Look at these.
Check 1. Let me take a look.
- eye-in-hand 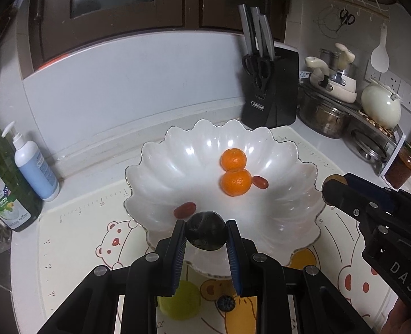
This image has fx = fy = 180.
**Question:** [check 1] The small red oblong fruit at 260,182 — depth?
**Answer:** I'd say 28.5 cm.

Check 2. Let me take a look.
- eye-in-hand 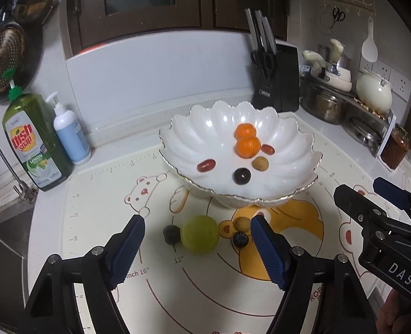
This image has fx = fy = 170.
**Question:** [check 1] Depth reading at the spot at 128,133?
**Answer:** It's about 35.7 cm away.

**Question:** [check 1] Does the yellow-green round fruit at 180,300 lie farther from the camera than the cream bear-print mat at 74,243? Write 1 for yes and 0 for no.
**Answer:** 0

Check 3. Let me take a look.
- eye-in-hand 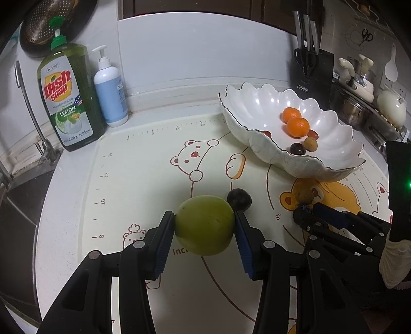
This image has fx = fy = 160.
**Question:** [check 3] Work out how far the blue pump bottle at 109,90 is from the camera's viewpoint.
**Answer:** The depth is 23.9 cm.

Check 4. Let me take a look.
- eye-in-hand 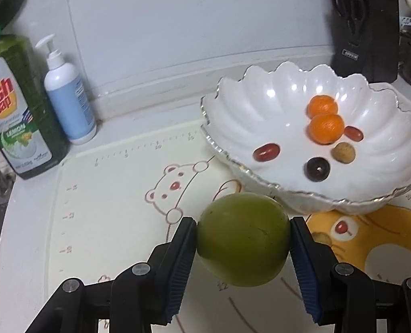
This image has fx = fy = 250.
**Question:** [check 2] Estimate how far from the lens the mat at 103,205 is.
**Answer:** Close to 25.3 cm.

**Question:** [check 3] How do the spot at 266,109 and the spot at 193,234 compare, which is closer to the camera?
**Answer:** Closer: the spot at 193,234

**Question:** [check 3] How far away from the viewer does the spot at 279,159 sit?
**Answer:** The spot at 279,159 sits about 17.2 cm away.

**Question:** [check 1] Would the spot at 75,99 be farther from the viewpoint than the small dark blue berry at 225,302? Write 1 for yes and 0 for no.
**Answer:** 1

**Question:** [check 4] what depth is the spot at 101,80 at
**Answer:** Depth: 39.6 cm.

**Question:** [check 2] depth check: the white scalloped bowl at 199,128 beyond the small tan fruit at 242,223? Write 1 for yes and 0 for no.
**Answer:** 1

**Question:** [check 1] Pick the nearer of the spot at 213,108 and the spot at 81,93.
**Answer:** The closer one is the spot at 81,93.

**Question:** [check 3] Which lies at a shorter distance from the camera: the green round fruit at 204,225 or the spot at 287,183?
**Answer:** The green round fruit at 204,225 is closest.

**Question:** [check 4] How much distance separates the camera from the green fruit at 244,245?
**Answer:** Depth: 9.7 cm.

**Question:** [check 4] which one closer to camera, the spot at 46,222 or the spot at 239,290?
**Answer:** The spot at 239,290 is nearer the lens.

